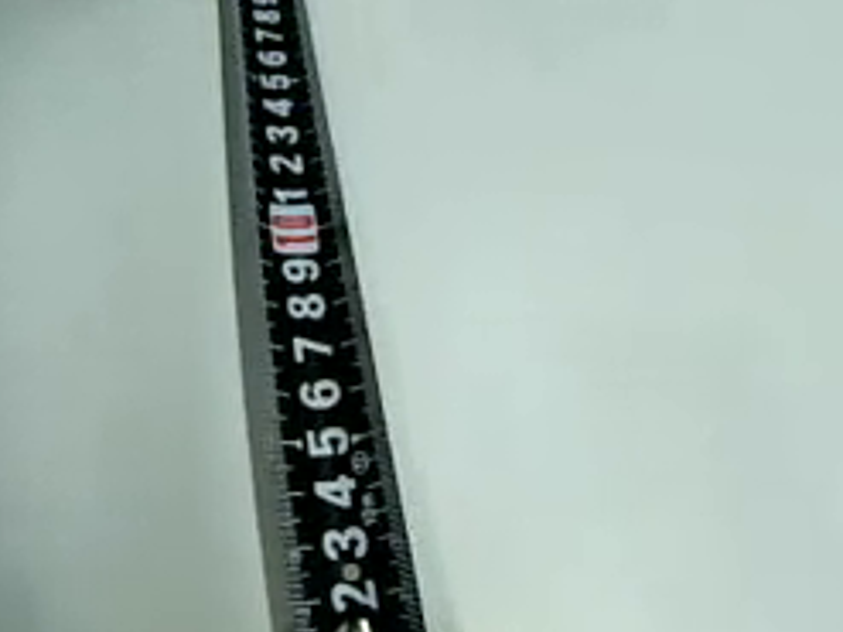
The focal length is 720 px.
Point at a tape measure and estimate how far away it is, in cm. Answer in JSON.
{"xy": [325, 486], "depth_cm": 13.5}
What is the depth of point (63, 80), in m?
0.20
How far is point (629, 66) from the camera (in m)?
0.21
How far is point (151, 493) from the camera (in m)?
0.14
